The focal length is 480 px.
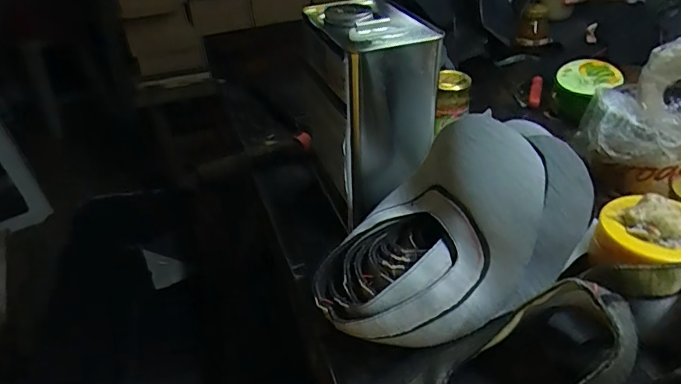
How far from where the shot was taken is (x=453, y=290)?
0.40 m

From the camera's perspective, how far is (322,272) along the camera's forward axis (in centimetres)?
43.4

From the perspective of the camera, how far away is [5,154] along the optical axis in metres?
2.04

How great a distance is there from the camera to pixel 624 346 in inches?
11.97

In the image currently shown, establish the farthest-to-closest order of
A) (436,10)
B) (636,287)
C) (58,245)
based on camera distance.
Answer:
(58,245)
(436,10)
(636,287)

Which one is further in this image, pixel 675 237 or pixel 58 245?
pixel 58 245

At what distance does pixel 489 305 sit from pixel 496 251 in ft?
0.15

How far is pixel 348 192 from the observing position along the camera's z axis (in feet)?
1.74

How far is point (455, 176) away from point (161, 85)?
1.67m

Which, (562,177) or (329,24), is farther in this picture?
(329,24)

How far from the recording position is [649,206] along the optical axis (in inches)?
16.62

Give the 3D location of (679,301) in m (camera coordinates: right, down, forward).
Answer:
(0.257, 0.083, 0.363)

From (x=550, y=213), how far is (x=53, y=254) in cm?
130.6

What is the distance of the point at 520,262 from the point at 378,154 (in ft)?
0.66

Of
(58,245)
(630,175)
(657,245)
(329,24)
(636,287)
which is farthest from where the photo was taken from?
(58,245)

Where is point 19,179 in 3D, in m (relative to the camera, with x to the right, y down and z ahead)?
(-1.438, -0.054, 2.145)

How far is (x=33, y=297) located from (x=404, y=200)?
4.318 feet

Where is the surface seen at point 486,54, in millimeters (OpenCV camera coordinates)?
(266, -250, 871)

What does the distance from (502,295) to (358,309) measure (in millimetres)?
122

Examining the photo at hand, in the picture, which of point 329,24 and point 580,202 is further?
point 329,24

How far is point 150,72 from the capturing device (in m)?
1.92

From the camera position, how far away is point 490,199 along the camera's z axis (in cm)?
39.4

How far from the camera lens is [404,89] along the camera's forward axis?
49.0 centimetres
